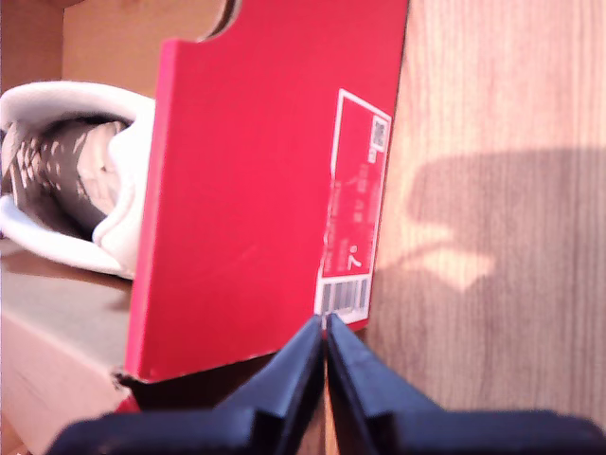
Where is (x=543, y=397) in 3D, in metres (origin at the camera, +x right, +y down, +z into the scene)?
(0.081, 0.057, 0.151)

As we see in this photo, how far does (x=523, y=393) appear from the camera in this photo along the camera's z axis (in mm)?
155

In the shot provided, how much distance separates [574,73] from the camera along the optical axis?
0.15 m

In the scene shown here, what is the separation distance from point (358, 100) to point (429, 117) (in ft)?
0.14

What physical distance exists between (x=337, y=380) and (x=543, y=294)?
0.09m

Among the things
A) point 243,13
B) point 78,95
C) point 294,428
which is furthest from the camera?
point 78,95

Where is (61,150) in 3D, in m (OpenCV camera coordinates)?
(-0.133, -0.045, 0.228)

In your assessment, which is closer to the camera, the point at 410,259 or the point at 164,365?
the point at 164,365

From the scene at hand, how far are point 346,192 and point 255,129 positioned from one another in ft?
0.18

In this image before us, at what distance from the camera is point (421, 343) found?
0.18 m

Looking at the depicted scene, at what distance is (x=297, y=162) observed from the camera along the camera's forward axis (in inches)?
4.88

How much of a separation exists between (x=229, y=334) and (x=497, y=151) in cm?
12.0

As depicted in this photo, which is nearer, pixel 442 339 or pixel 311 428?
pixel 311 428

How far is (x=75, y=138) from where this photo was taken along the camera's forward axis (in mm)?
232

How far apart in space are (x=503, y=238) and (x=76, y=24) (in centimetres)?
37.8

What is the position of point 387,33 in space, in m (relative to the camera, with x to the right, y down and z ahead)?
(0.029, -0.079, 0.167)

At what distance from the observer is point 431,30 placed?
18.0cm

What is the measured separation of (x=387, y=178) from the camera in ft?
0.62

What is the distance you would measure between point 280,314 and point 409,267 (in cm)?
7.6

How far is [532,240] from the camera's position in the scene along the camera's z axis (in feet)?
0.51

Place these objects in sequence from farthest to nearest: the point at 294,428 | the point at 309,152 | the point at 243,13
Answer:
the point at 309,152 → the point at 243,13 → the point at 294,428

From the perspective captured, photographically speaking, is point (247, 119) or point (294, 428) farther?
point (247, 119)

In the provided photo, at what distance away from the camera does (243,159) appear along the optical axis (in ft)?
0.35
